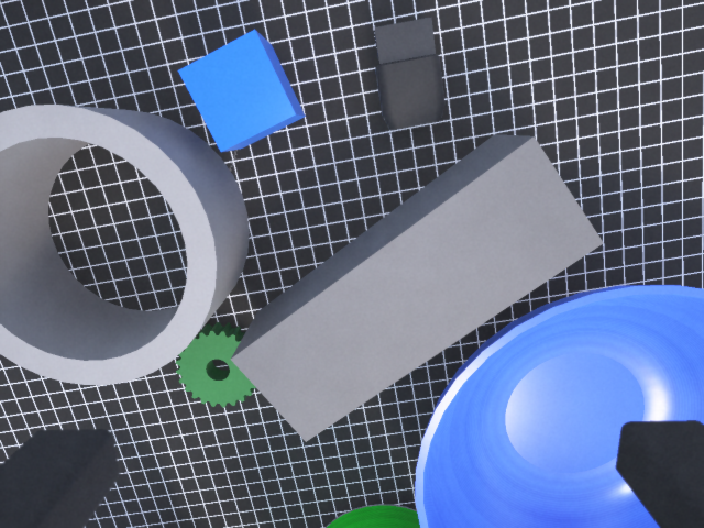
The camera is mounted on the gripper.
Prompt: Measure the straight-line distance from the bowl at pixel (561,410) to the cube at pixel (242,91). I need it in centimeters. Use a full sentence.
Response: The real-world distance between the bowl at pixel (561,410) and the cube at pixel (242,91) is approximately 19.1 centimeters.

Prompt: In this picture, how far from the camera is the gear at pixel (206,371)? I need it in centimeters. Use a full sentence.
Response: From the viewpoint of this photo, the gear at pixel (206,371) is 21.3 centimeters away.

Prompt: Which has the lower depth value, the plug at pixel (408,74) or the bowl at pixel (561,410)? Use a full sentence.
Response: The nearer to the camera, of the plug at pixel (408,74) and the bowl at pixel (561,410), is the plug.

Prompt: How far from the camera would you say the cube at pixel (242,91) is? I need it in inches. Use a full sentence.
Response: The cube at pixel (242,91) lies at roughly 6.4 inches from the camera.

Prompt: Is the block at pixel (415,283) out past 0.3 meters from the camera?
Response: No

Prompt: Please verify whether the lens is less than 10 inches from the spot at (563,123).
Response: Yes

